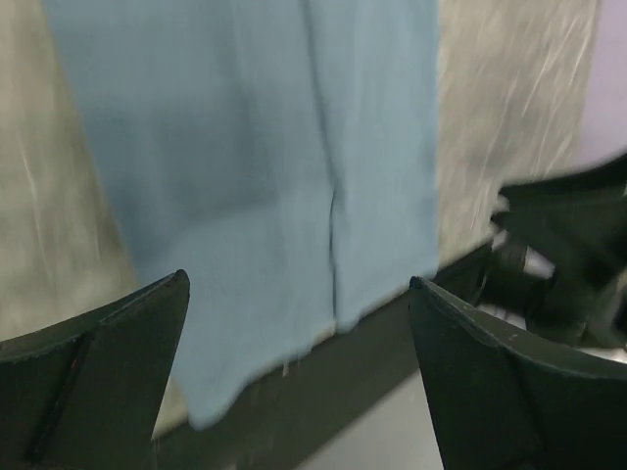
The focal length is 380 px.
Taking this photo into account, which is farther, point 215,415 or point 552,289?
point 552,289

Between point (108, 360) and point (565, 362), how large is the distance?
0.10 metres

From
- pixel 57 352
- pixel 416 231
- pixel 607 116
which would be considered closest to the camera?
pixel 57 352

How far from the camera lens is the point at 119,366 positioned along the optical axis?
0.10 meters

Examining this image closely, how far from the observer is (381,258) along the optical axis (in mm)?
349

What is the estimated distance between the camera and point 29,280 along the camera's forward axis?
0.18 metres

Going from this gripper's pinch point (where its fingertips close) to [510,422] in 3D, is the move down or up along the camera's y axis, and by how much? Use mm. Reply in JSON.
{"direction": "down", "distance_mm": 18}

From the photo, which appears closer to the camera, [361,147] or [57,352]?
[57,352]

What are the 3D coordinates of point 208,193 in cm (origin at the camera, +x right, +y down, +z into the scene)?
(-6.2, -2.6, 22.8)

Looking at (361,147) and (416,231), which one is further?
(416,231)

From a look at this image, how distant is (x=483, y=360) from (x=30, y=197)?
195 mm

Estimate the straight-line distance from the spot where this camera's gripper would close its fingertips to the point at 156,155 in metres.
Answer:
0.11

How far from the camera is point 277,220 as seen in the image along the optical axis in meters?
0.27

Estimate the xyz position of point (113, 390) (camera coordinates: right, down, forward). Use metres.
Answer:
(-0.050, 0.038, 0.095)

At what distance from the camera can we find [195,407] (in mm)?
263

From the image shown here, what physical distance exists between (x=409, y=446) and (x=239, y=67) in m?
0.47

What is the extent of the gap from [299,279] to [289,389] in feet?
0.32

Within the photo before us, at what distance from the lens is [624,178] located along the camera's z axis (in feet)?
0.98

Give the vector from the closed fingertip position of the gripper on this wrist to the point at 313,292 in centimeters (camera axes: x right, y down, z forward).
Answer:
(0.7, 2.6, 15.6)

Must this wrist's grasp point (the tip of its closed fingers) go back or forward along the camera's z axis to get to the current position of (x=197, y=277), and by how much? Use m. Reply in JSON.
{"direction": "forward", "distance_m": 0.089}

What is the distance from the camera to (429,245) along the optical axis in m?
0.39

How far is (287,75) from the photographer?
0.24m

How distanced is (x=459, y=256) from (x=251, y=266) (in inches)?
10.90

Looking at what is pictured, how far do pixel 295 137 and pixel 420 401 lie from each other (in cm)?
37.6

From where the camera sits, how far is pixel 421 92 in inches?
12.67

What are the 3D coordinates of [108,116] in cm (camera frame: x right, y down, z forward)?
(-9.9, -5.9, 18.5)

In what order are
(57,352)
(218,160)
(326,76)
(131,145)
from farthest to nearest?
(326,76) → (218,160) → (131,145) → (57,352)
